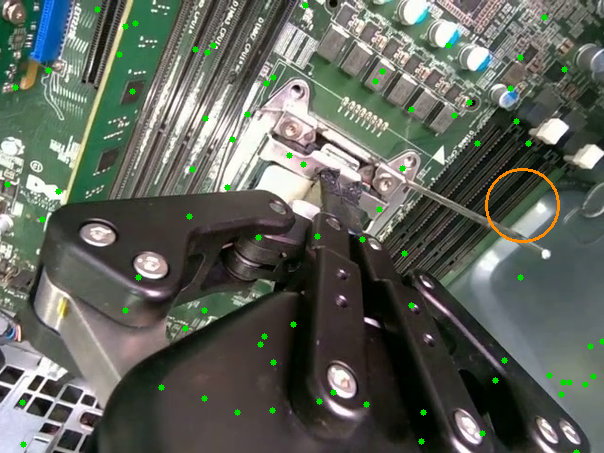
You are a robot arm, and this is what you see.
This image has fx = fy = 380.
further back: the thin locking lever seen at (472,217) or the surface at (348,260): thin locking lever seen at (472,217)
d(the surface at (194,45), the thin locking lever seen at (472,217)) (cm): 11.4
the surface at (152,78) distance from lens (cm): 13.8
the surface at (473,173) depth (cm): 16.0
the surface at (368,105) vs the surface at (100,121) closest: surface at (100,121)
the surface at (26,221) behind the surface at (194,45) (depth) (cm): 4.4
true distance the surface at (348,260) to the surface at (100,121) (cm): 9.3
